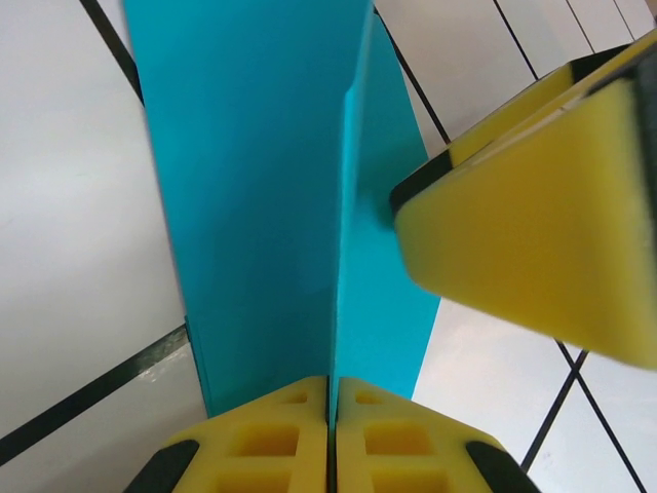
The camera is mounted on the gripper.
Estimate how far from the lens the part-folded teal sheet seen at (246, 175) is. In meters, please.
0.107

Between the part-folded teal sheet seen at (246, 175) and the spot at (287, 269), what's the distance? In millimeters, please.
27

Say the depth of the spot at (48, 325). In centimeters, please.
7.7

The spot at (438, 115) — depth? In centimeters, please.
16.1

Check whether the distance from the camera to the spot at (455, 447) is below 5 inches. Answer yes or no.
Yes

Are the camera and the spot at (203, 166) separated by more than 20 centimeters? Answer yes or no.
No

